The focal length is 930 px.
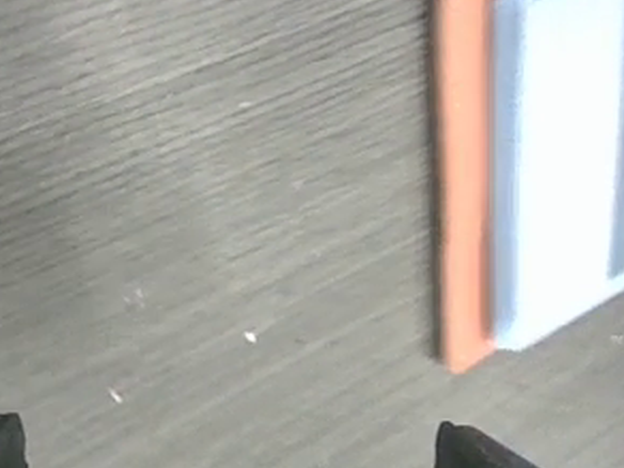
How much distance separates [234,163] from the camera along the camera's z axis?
0.643 ft

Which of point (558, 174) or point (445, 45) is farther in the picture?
point (558, 174)

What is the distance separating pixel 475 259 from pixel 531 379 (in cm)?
6.1

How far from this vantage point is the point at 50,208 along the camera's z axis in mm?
174

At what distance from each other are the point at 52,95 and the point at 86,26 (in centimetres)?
1.4

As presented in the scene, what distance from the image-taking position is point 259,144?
0.199m

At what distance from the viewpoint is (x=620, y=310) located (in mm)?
301

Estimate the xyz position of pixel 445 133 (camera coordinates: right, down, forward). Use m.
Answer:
(0.031, -0.023, 0.224)

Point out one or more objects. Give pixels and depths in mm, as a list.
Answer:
- pink card holder [462, 191]: 233 mm

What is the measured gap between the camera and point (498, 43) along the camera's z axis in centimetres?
22.1

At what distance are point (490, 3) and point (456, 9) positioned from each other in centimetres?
1.1

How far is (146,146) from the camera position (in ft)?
0.599

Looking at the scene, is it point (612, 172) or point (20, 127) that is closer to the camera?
point (20, 127)

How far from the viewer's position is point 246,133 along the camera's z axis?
0.196 meters

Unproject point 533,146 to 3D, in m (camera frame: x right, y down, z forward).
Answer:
(0.054, -0.021, 0.236)

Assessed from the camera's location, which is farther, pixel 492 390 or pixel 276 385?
pixel 492 390

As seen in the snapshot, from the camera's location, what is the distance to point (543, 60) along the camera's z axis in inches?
8.97

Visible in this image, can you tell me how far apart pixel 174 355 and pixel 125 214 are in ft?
0.119
